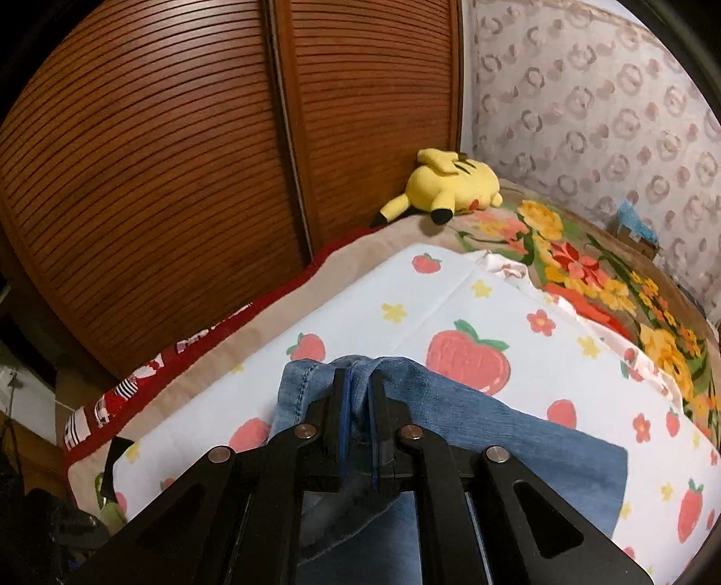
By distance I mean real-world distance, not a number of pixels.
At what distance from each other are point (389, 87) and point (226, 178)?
1.677 ft

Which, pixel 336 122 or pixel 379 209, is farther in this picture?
pixel 379 209

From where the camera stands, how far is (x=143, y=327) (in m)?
0.508

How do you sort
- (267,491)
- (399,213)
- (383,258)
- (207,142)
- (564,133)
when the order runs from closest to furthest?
(267,491) < (207,142) < (383,258) < (399,213) < (564,133)

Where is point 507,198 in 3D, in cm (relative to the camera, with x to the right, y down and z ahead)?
(62.4, -45.5, 96.0)

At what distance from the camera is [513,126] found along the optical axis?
52.00 inches

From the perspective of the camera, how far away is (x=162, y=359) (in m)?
0.557

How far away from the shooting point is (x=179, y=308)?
22.10 inches

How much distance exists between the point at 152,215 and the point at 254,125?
0.277 metres

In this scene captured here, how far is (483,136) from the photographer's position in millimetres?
1539

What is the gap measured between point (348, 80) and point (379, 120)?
0.162 m

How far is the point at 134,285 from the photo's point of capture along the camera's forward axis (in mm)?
450

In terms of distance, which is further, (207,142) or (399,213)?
(399,213)

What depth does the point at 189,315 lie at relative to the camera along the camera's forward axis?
0.593 meters

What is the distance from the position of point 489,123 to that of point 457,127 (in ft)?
3.181

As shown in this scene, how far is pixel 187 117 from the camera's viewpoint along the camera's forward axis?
35.4 cm

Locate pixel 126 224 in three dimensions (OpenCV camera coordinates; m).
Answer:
(-0.437, -0.161, 0.381)

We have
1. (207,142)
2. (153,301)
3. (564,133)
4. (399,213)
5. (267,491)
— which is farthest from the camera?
(564,133)

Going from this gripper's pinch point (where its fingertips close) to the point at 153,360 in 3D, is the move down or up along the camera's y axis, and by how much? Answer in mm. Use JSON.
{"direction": "down", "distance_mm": 93}

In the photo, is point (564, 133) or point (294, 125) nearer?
point (294, 125)

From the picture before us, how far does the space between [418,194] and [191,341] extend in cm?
77.6

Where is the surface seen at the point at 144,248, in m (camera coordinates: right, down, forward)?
(-0.423, -0.122, 0.433)

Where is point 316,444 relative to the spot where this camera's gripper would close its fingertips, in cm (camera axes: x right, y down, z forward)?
(-1.3, 0.5, -5.2)

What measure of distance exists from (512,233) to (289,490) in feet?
3.276

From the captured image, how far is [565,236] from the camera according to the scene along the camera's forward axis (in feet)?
2.688

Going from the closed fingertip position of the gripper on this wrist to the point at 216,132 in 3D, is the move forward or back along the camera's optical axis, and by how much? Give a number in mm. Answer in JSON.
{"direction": "forward", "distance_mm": 286}

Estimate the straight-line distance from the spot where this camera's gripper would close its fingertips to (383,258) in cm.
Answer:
60.4
